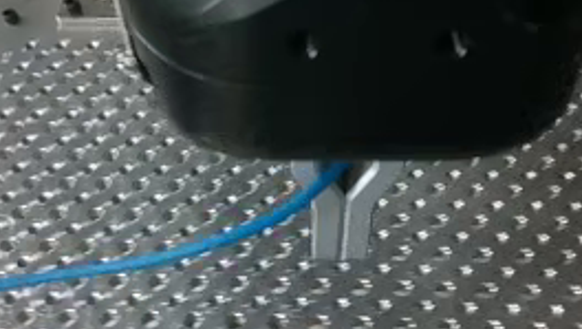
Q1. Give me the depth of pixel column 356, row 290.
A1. roughly 32.8 centimeters

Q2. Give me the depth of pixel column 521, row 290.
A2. roughly 32.4 centimeters

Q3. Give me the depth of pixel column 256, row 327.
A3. roughly 31.2 centimeters

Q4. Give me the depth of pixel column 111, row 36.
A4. roughly 44.2 centimeters

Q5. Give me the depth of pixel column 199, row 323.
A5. roughly 31.7 centimeters

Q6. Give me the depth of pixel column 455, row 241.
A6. roughly 34.3 centimeters

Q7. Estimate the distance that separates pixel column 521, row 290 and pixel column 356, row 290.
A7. roughly 8.0 centimeters

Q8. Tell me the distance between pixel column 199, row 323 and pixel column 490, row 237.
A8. roughly 15.3 centimeters

